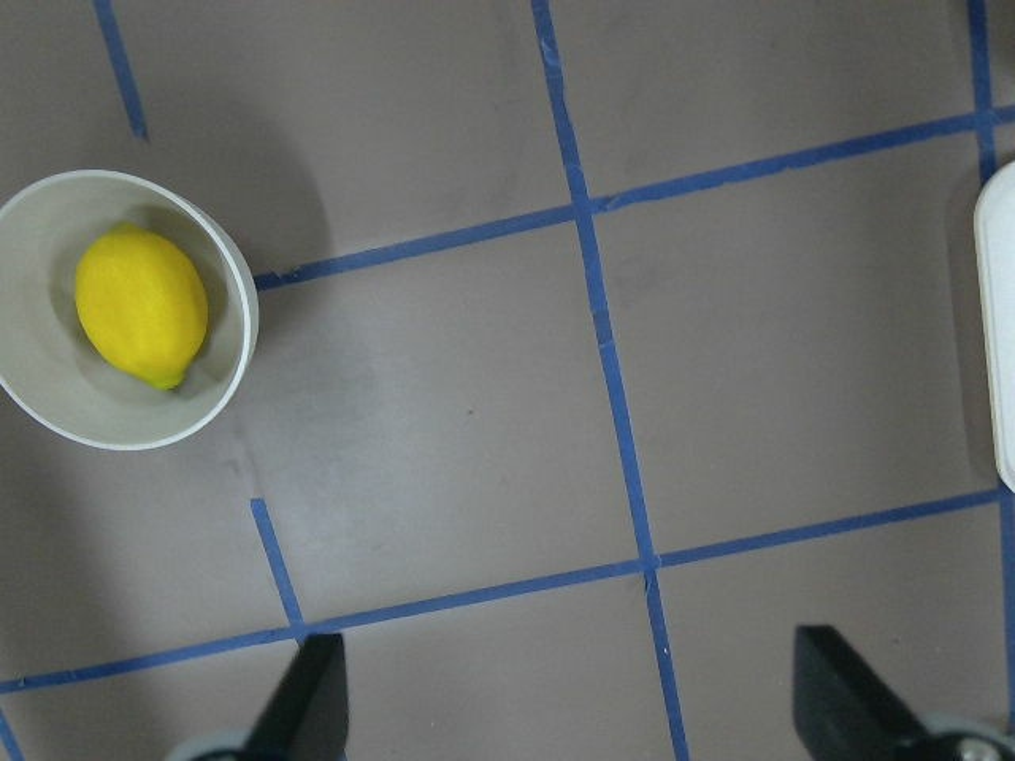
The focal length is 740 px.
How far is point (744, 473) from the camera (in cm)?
47.6
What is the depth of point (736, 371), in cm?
45.9
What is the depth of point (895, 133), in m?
0.42
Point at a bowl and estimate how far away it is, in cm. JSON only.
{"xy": [54, 373], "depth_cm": 42.1}
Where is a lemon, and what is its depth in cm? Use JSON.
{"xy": [138, 292], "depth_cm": 39.5}
